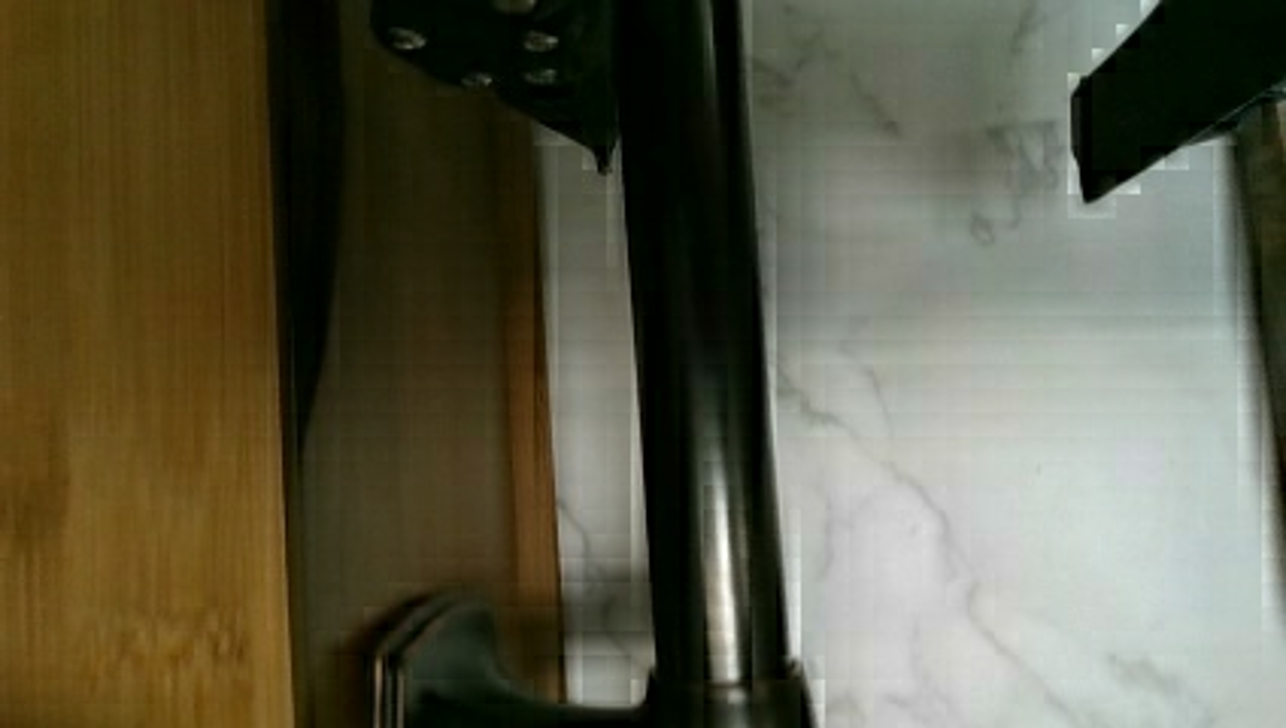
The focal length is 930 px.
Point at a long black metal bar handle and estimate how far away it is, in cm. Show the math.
Position in the image: (680, 56)
Endpoints: (637, 345), (761, 337)
Apparent span = sqrt((761 - 637)^2 + (345 - 337)^2) = 124 px
Real span ≈ 2.0 cm
Depth = focal length * real span / apparent span = 930 * 2.0 / 124 = 15.0 cm
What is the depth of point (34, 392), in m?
0.11
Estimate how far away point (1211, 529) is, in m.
0.21
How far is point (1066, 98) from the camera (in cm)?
22.1
